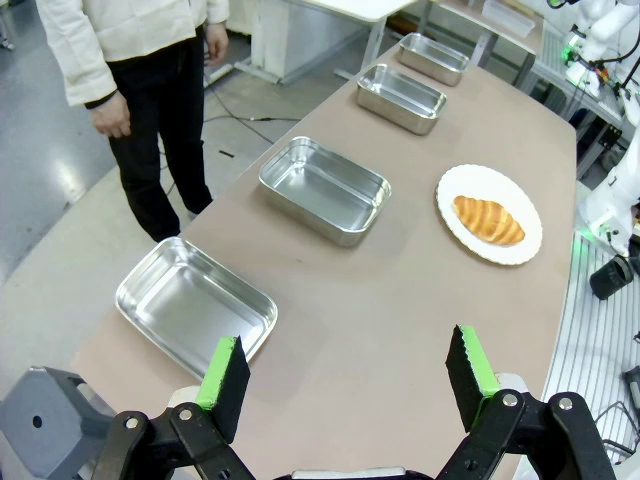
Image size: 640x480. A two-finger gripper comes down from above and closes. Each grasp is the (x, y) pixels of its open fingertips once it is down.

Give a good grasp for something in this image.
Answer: [[361, 216], [381, 226]]

